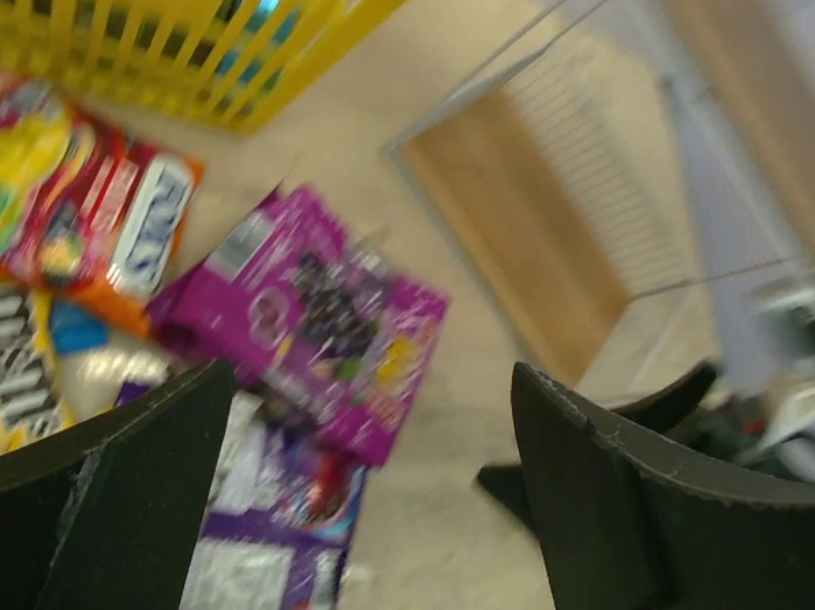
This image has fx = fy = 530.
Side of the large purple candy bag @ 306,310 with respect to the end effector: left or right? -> left
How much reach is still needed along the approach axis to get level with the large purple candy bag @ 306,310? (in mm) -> 135
